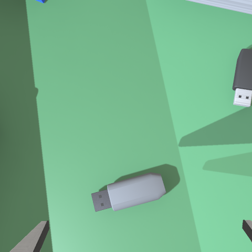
Can you tell me which is farther away, pixel (153,223) or pixel (21,33)? I'd go with pixel (21,33).
Along the viewing direction, how far away is the USB stick at (129,192)? The USB stick at (129,192) sits about 7.0 inches away.
What's the range from the camera to the plug at (246,76)? I'd estimate 7.3 inches.
How much more depth does pixel (12,63) have than pixel (152,245)? About 1.6 inches.
Depth estimate for pixel (106,7), please. Its depth is about 8.6 inches.
